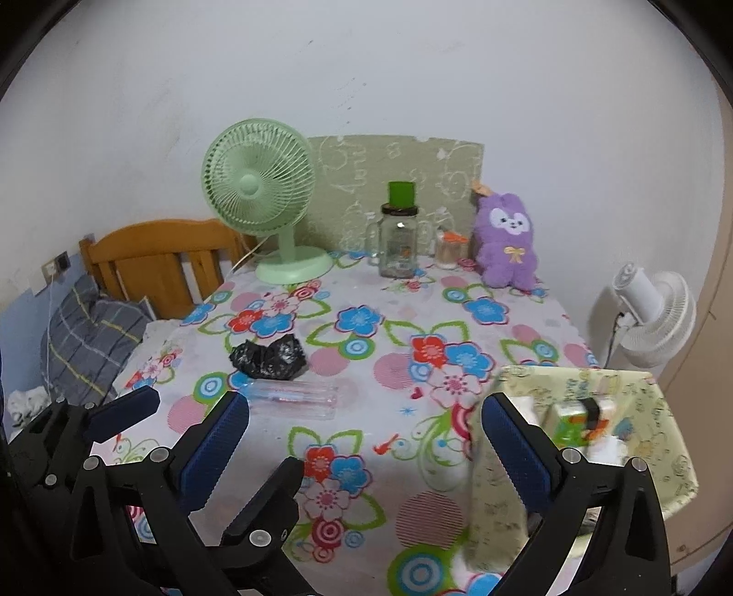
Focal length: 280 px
Prompt: Camera distance of the point at 503,330 (centimeters)? A rough figure will do.
Response: 41 cm

Prompt: Camera distance of the point at 146,334 (centimeters)? A rough figure will do.
Response: 62 cm

Prompt: Camera distance of the point at 525,307 (centimeters)? A rough figure will do.
Response: 46 cm

Prompt: Camera distance of the point at 362,171 (centimeters)? A rough figure will do.
Response: 58 cm

Prompt: Camera distance of the point at 315,254 (centimeters)? A rough figure will do.
Response: 62 cm

Prompt: Camera distance of the point at 392,195 (centimeters)? A rough figure will do.
Response: 49 cm

Prompt: What's the depth to the point at 479,312 (centimeters)? A rough figure will do.
Response: 45 cm

